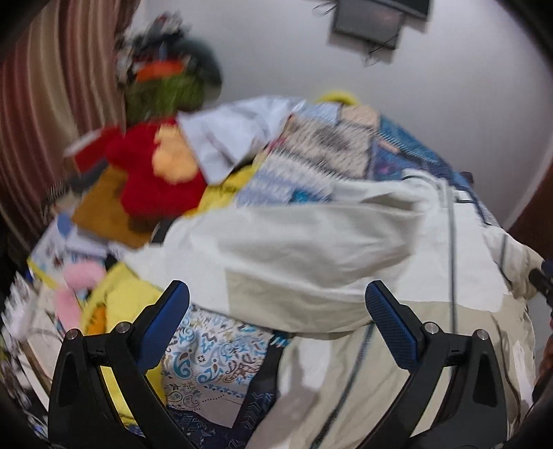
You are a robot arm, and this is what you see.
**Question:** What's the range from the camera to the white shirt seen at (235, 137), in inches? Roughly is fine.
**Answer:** 18 inches

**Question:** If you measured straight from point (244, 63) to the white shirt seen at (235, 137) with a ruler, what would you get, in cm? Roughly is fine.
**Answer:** 111 centimetres

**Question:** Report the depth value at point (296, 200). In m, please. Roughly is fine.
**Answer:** 0.36 metres

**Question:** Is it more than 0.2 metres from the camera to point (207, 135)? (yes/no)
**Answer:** Yes

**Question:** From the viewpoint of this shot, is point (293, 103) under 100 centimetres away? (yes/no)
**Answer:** Yes

